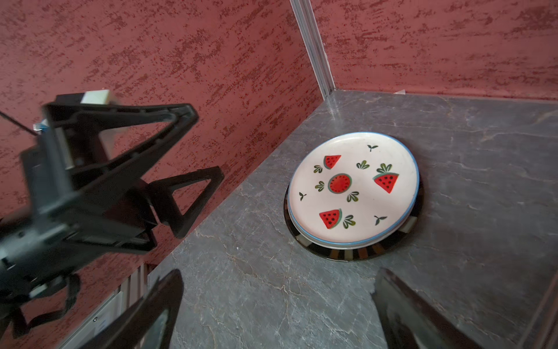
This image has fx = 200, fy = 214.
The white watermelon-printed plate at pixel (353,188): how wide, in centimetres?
About 20.2 cm
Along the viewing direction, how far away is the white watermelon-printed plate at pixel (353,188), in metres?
About 0.321 m
